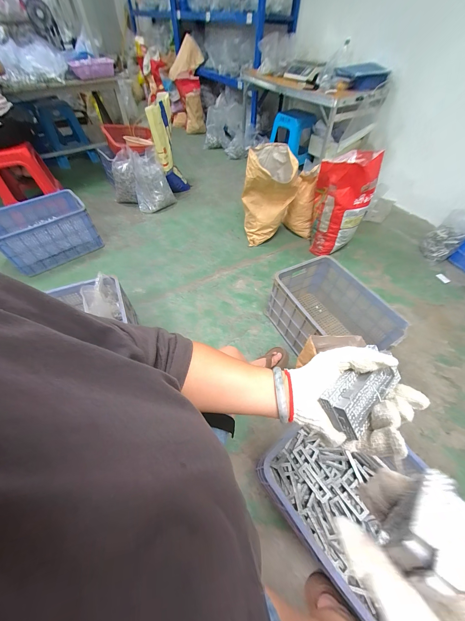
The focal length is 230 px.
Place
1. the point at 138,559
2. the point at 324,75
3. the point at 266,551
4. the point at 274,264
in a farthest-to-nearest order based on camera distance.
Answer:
the point at 324,75
the point at 274,264
the point at 266,551
the point at 138,559

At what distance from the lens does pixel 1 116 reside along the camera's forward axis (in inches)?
54.17

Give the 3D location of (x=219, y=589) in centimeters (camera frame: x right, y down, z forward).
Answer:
(-0.8, 17.2, 14.0)

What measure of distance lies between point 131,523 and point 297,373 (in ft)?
0.713

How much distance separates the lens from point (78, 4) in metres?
1.305

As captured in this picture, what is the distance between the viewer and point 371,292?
1029 millimetres

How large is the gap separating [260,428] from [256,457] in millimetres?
106

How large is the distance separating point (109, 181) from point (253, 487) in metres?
2.524

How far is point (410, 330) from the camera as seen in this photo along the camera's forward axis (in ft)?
3.984

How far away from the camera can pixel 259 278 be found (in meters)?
1.436

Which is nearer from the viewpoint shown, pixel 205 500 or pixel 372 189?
pixel 205 500

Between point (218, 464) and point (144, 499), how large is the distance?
0.068 m

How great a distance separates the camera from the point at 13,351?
5.08 inches

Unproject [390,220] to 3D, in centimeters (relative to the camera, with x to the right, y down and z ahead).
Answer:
(126.4, -71.4, 181.2)

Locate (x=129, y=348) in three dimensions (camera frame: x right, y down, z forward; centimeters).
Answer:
(-9.1, 3.4, 20.0)

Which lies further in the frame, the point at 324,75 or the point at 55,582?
the point at 324,75

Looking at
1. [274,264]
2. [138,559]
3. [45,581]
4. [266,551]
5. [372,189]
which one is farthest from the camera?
[274,264]

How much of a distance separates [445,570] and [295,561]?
0.891 meters

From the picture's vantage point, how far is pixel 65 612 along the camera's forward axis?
10.0 cm

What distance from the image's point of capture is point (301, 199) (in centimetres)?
149.6

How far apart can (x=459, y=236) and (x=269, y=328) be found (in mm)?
1342

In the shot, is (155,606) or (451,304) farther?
(451,304)

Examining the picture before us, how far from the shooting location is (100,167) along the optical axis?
2213 millimetres
